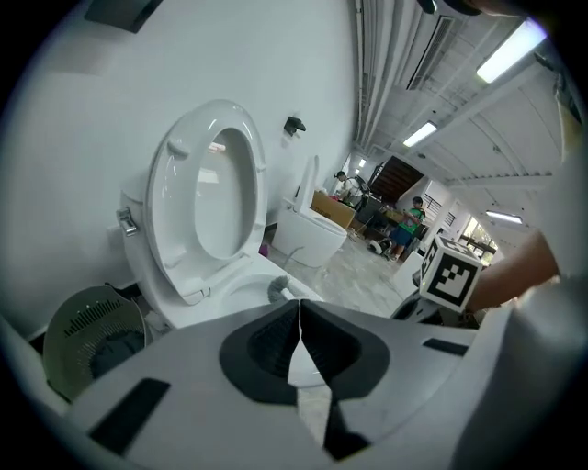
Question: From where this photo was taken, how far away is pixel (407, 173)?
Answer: 156.7 inches

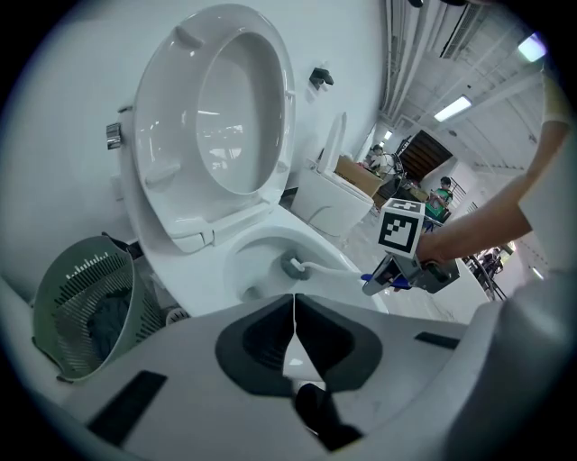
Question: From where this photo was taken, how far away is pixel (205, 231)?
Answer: 8.3 inches

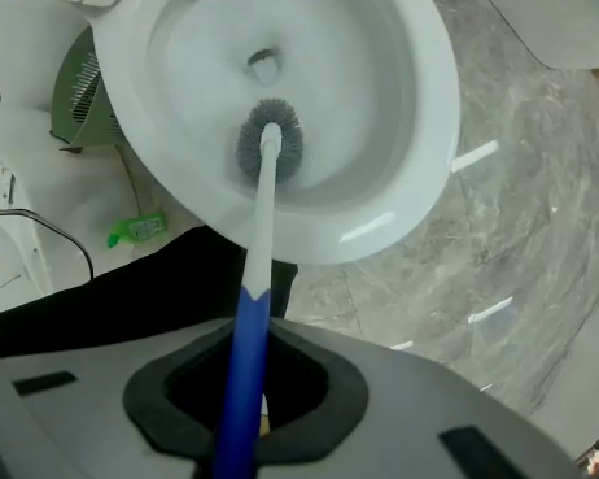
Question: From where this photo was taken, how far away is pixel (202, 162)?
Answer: 6.6 inches

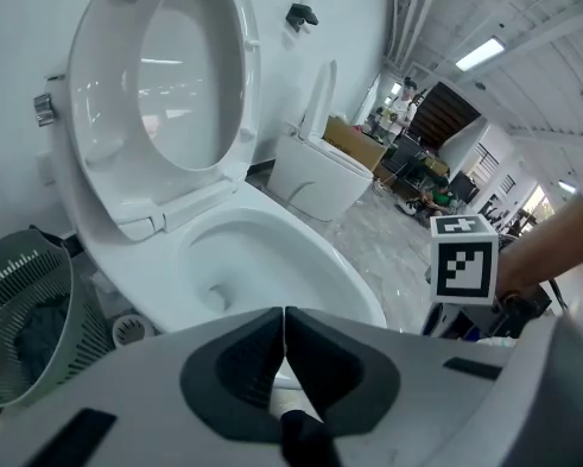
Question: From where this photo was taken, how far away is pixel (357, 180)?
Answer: 42.4 inches

